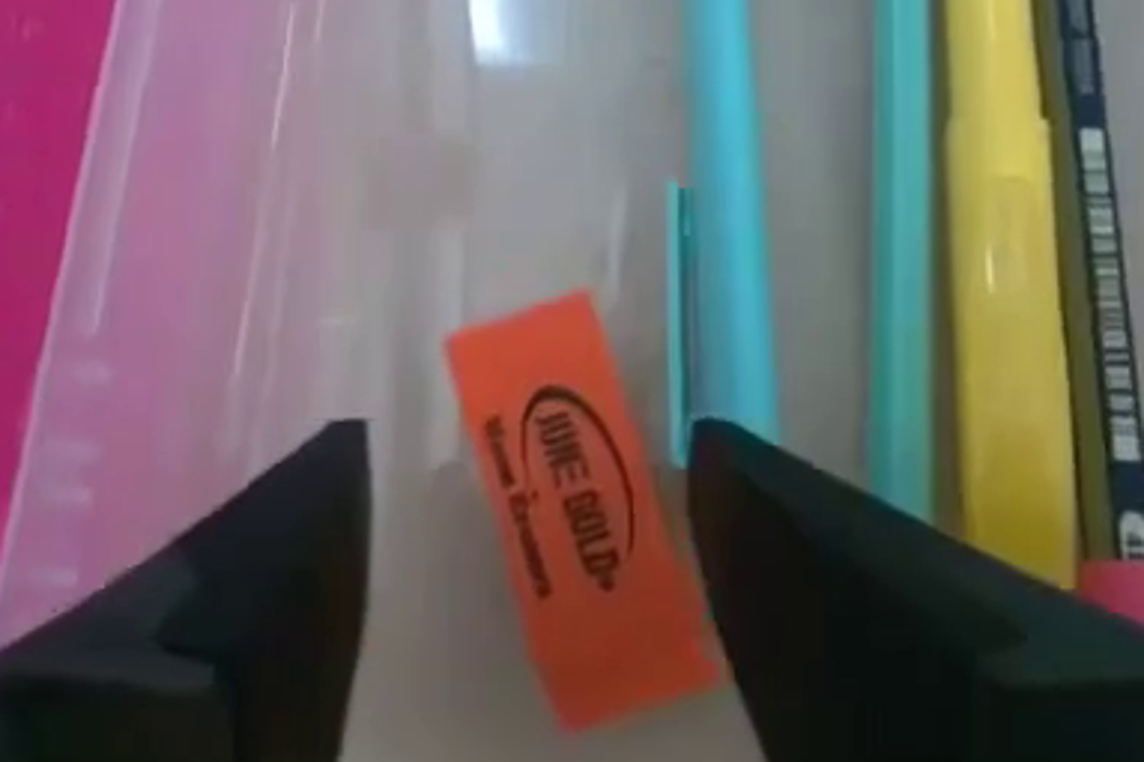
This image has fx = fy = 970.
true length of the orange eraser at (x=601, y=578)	47 millimeters.
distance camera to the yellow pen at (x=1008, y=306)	108 millimeters.
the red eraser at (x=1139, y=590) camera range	97 millimeters.
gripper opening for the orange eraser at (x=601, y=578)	19 millimeters.
